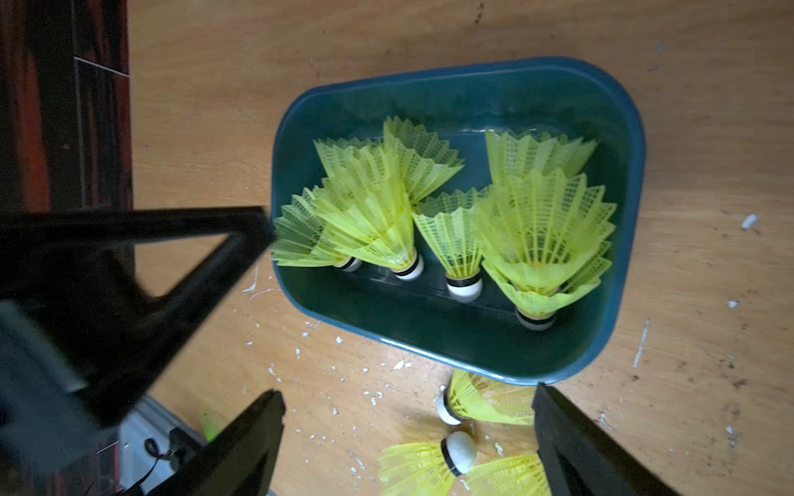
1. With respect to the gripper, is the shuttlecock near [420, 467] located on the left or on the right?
right
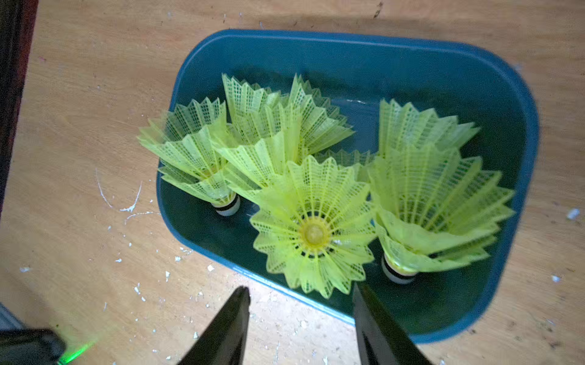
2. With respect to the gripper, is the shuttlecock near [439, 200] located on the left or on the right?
right
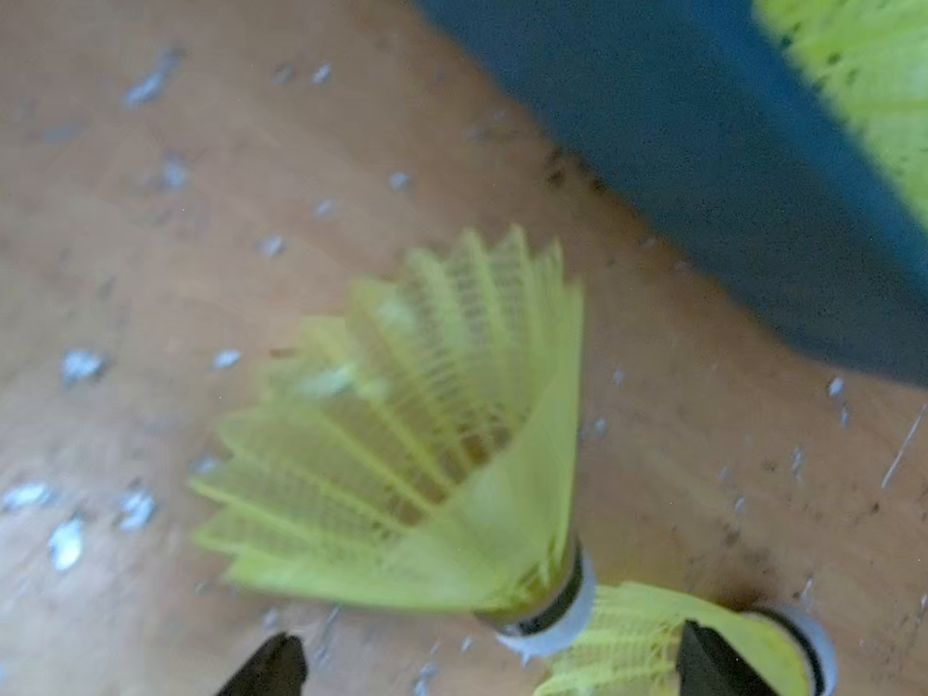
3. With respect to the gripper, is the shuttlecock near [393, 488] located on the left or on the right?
left
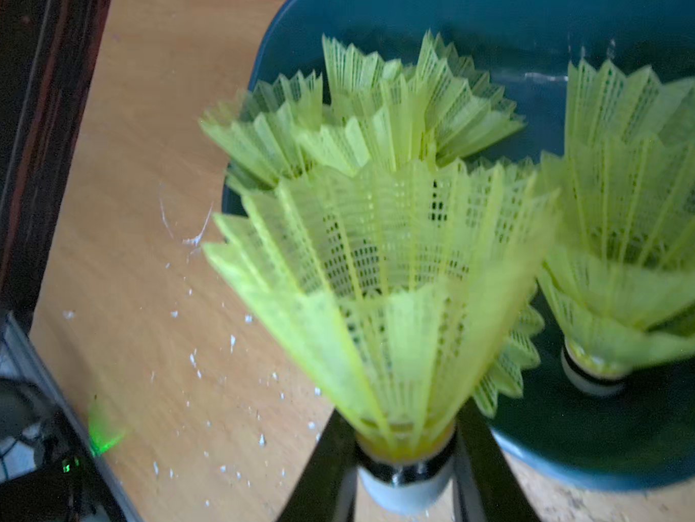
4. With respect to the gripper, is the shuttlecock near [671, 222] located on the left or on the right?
right
